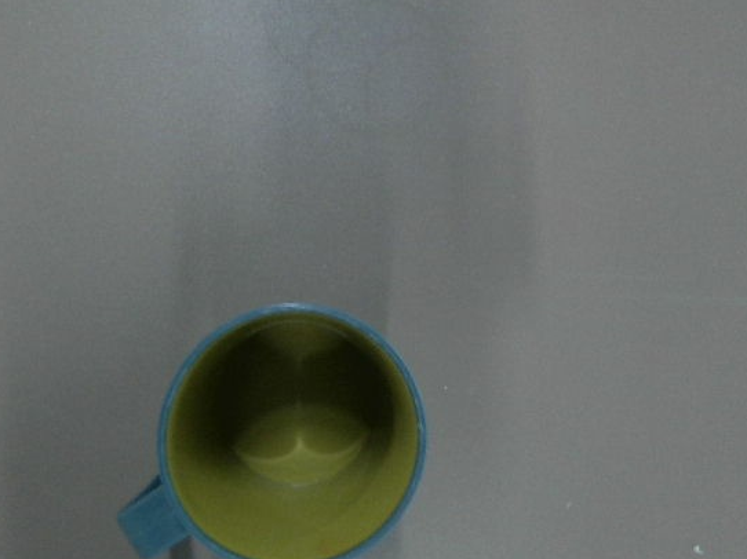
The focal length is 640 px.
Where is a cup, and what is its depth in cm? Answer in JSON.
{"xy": [292, 437], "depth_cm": 29.2}
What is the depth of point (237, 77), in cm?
30.6
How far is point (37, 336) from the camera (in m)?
0.294
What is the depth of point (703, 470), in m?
0.295
